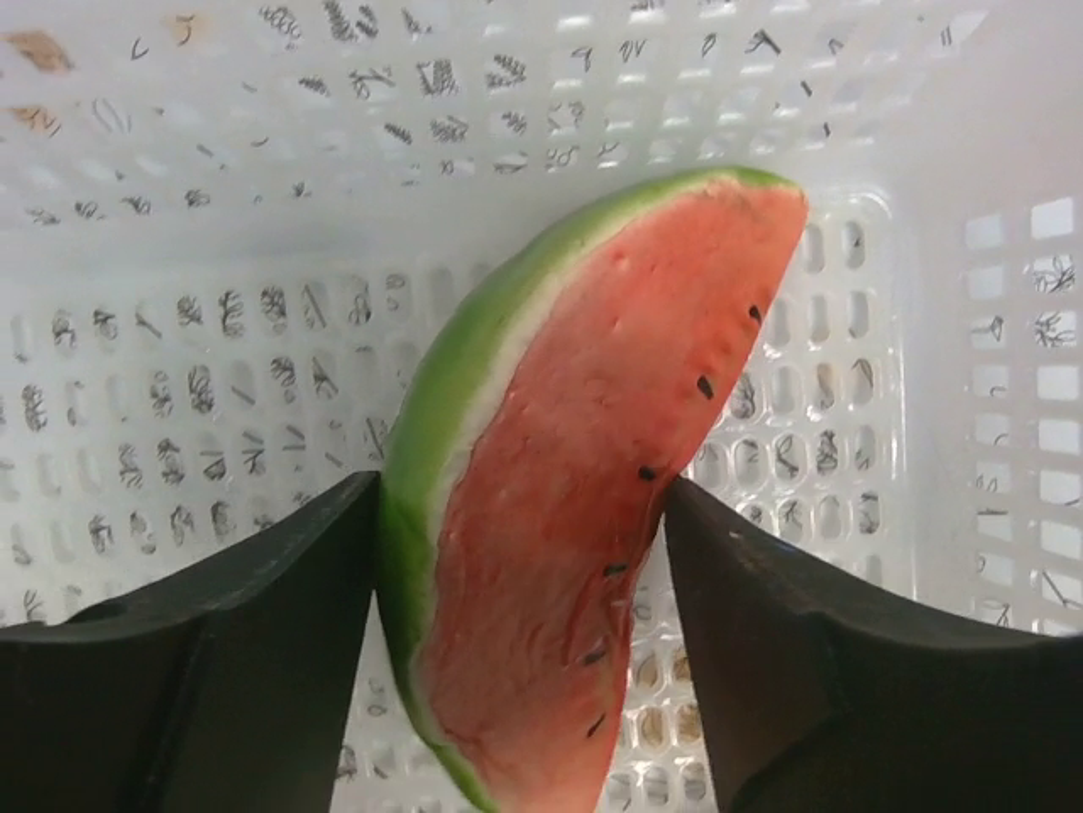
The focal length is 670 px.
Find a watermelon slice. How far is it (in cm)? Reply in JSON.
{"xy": [577, 380], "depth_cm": 11.8}
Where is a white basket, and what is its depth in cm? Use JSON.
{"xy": [254, 195], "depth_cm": 13.9}
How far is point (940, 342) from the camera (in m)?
0.154
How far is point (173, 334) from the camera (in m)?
0.151
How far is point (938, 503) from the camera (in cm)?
16.0
